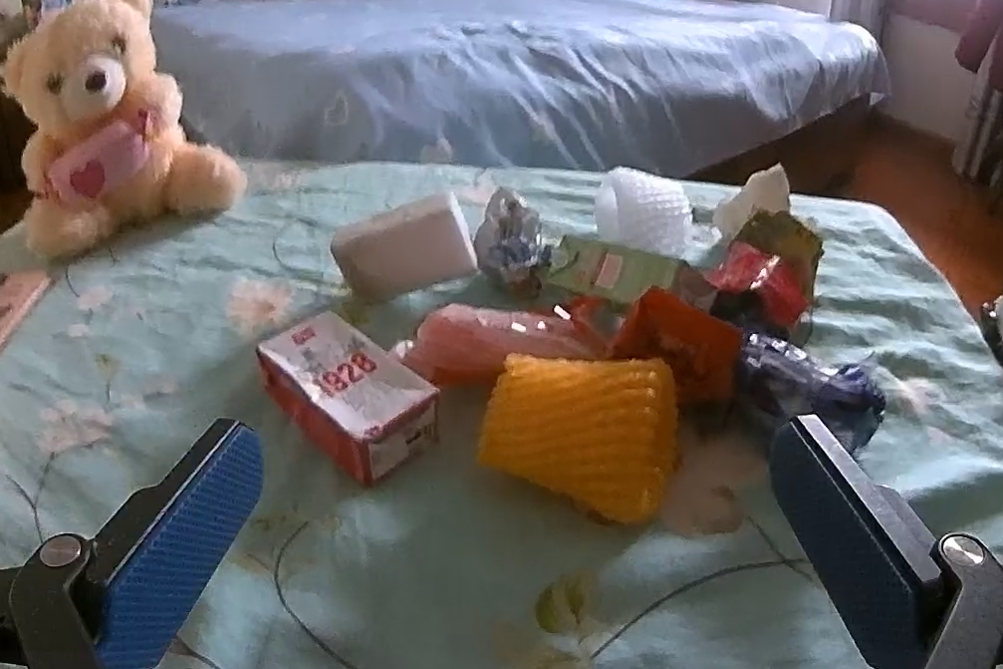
Taking max over x of the image's centre point and the teddy bear, which would be picked, the centre or the object?
the centre
If the arm carries something sideways from the white block at x=401, y=244 to the teddy bear, which direction does it move across the picture, right or left?
left
To put the red-and-white carton at x=348, y=393 dead centre, is aiming the camera a bit more to the left the correct fix?
yes
If the photo were a map with north at the top, would the white block at x=401, y=244 be south of the teddy bear?
yes
